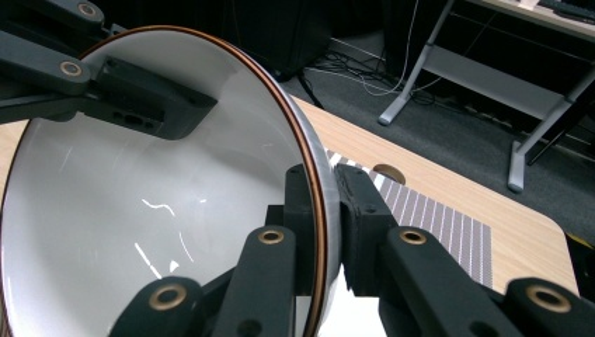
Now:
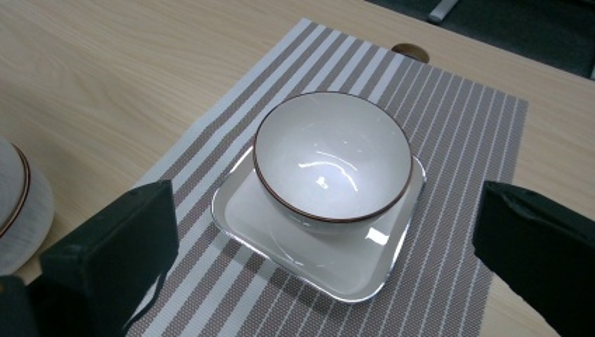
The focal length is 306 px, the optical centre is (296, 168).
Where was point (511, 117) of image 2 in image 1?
[479, 241]
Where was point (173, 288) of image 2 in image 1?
out of view
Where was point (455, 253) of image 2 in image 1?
out of view
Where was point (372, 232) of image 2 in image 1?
out of view
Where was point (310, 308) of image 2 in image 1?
out of view
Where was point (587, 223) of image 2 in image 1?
on the gripper
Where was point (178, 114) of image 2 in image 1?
hidden
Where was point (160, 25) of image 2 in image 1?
hidden
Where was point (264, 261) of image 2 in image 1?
out of view
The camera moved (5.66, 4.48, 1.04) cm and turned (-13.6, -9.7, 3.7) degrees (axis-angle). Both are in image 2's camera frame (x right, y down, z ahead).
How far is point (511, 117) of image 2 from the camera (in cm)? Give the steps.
Same point in image 1: (479, 241)
Lens distortion: small
With the camera's turn undone = (479, 241) rotated by (13.6, 9.7, -3.7) degrees = (555, 157)
Disparity in x = 555 − 511 = 44 px
Pixels from centre = 555 − 296 = 259 px
Depth = (focal length × move right − pixels from centre × move ahead) ÷ disparity = (306 × 5.66 − 259 × 1.04) ÷ 44 = (1731.96 − 269.36) ÷ 44 = 1462.6 ÷ 44 = 33.2 cm
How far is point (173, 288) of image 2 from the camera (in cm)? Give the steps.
Same point in image 1: out of view, so can't triangulate
Depth by eye ≈ 23.0 cm
